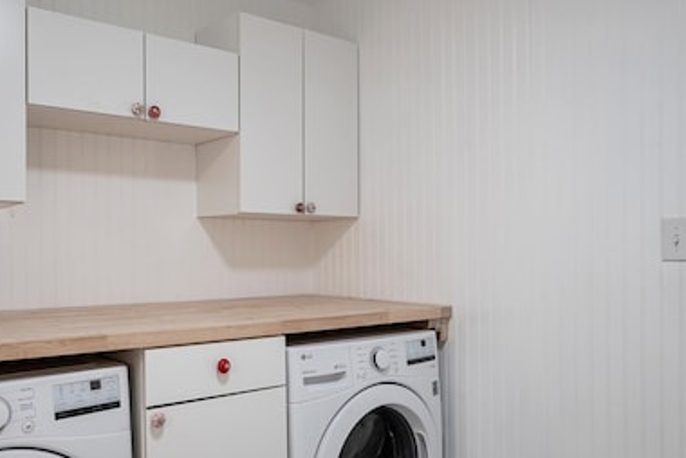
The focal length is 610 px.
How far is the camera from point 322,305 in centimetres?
233

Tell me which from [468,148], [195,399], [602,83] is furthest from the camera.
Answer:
[468,148]

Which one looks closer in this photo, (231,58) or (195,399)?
(195,399)

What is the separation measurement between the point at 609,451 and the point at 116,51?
201 cm

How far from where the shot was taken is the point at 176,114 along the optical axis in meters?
2.17

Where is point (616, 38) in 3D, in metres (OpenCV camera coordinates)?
(0.80, -0.55, 1.91)

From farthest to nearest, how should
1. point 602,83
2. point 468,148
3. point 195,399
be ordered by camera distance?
1. point 468,148
2. point 602,83
3. point 195,399

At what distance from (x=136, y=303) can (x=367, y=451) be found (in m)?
1.04

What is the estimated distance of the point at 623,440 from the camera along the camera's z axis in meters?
1.84

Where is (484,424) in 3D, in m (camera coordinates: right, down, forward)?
(0.50, 0.70, 2.19)

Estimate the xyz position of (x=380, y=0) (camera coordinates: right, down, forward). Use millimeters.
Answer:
(147, -955, 2664)

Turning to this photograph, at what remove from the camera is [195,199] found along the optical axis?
2.57m

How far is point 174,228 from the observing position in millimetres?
2487

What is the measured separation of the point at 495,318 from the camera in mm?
2181

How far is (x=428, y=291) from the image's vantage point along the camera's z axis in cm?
240

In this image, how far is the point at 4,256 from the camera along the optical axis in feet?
6.69

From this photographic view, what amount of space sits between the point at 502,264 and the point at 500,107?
0.54 m

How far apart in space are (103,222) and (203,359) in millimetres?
935

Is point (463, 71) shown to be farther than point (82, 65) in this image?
Yes

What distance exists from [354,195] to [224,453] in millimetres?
1369

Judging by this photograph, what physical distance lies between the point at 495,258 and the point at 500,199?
0.21 m

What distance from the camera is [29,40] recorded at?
1846 mm

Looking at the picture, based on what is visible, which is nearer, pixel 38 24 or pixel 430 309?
pixel 38 24
